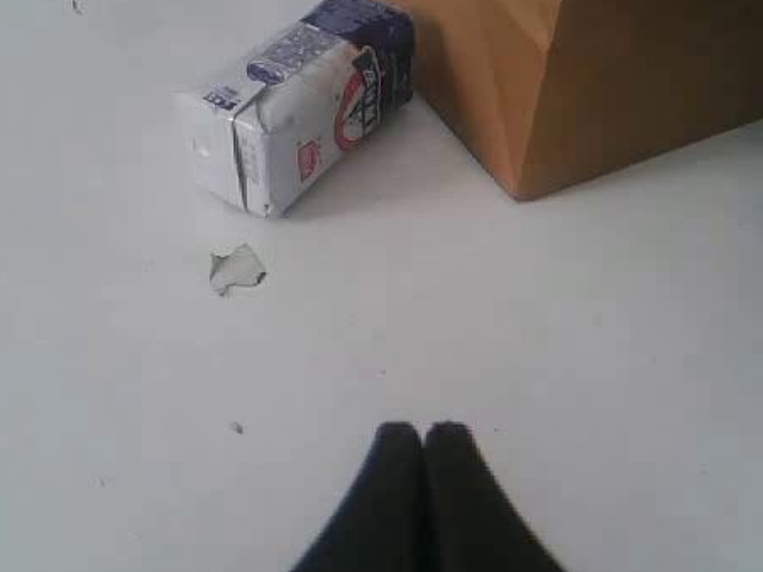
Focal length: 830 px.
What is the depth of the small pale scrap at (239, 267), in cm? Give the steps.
Actual span: about 2.0 cm
Opposite edges: (208, 276), (262, 262)
Span in pixels = sqrt((262 - 208)^2 + (276 - 262)^2) = 56 px
Distance from the camera = focal length * actual span / span in pixels = 830 * 2.0 / 56 = 29.6 cm
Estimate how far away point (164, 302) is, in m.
0.296
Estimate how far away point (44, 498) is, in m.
0.240
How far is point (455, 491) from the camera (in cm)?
9.5
